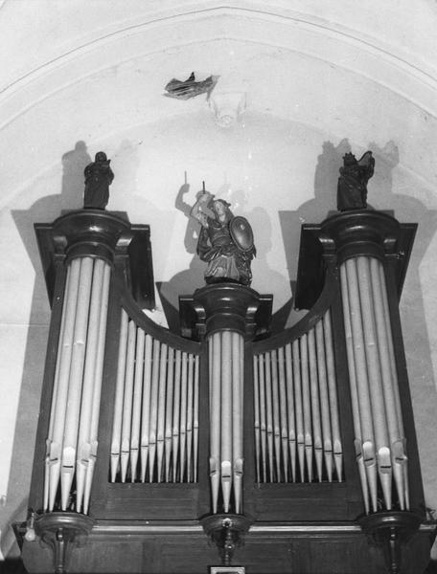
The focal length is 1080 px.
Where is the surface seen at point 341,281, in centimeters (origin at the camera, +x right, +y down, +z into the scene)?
(103, -4, 904)

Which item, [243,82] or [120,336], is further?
[243,82]

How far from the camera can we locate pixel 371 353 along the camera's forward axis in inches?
333

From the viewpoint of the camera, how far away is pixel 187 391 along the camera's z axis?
843 cm

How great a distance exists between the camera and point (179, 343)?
8.72m

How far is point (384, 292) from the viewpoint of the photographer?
8.93m

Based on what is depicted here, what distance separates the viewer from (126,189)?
416 inches

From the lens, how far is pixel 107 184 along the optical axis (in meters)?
9.63

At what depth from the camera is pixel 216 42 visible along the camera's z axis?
10211 millimetres

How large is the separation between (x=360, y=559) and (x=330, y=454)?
78 centimetres

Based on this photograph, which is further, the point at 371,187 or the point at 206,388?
the point at 371,187

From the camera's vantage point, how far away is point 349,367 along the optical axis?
8438 mm

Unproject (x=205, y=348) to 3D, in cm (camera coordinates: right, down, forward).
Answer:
(-10, 50, 868)

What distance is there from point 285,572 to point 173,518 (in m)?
0.88

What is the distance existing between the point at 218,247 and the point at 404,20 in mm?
2630

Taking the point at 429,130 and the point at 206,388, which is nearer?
the point at 206,388

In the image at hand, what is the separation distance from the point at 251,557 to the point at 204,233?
10.0ft

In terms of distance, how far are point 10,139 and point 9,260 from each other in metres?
1.15

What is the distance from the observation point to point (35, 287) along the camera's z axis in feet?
32.7

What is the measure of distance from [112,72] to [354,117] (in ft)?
7.80

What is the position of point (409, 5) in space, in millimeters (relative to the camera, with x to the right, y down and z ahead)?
(1675, -2472, 9453)
